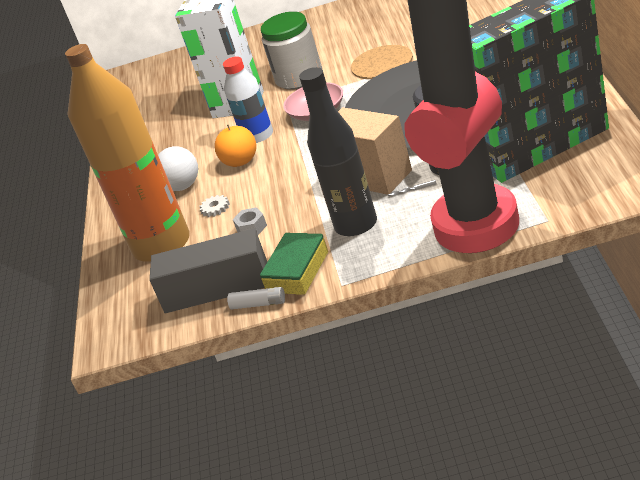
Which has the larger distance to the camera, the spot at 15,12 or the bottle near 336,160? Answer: The spot at 15,12.
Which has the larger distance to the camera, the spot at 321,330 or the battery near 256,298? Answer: The spot at 321,330.
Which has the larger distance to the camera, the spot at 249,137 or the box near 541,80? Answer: The spot at 249,137.
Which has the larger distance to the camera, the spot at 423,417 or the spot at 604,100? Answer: The spot at 423,417.
